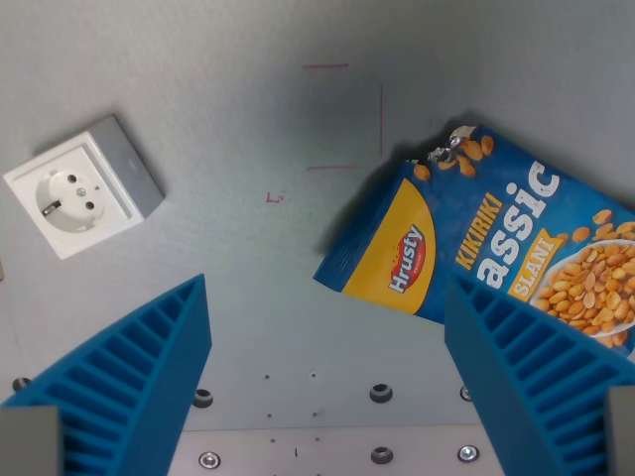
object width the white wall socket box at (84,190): 7.3 cm.
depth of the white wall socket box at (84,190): 37.4 cm.
